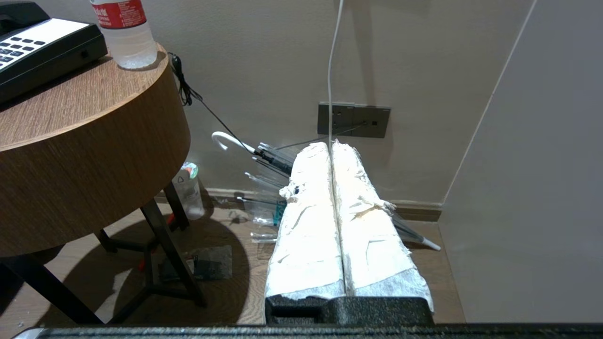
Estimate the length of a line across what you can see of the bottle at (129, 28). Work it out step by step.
True size ≈ 6.5 cm
Edge pixels: (104, 37), (147, 23)
Size in the image = sqrt((147 - 104)^2 + (37 - 23)^2) = 45 px
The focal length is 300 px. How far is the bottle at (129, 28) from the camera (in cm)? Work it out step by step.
Depth = focal length * true size / size in the image = 300 * 6.5 / 45 = 43.3 cm
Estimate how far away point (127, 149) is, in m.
0.409
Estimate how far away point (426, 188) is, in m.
0.926
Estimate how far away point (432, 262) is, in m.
0.899
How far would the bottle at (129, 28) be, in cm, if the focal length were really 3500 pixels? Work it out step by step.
Depth = focal length * true size / size in the image = 3500 * 6.5 / 45 = 505.6 cm
